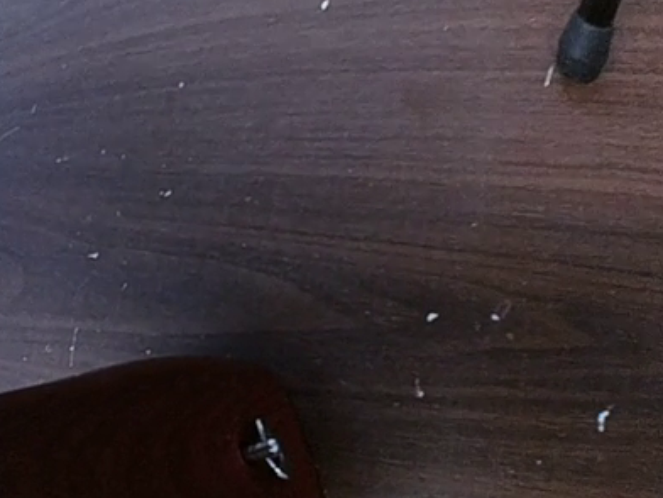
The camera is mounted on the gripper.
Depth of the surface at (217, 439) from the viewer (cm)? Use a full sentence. The depth of the surface at (217, 439) is 15.3 cm.
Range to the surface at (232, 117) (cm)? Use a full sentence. The surface at (232, 117) has a depth from the camera of 24.8 cm.
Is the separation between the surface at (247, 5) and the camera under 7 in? No.
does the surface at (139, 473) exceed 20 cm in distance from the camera No.
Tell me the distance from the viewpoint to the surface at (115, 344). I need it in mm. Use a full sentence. The estimated depth of the surface at (115, 344) from the camera is 235 mm.
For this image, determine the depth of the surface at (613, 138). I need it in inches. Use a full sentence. In this image, the depth of the surface at (613, 138) is roughly 7.3 in.
